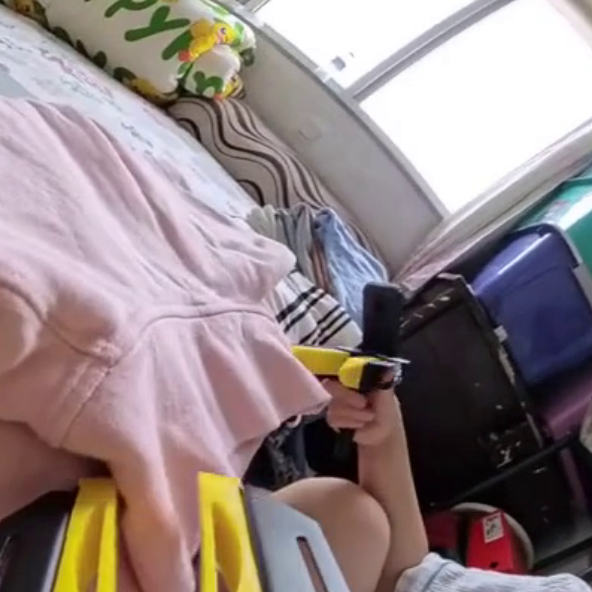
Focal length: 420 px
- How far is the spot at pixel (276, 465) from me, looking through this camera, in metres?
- 1.051 m.
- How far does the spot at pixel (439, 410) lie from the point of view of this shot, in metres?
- 1.559 m.
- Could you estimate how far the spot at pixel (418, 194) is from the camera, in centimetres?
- 240.3 cm.
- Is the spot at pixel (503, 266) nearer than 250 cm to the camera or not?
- Yes.
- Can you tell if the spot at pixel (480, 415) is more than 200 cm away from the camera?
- No.
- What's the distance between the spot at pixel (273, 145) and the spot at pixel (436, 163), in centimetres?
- 99.4 cm.
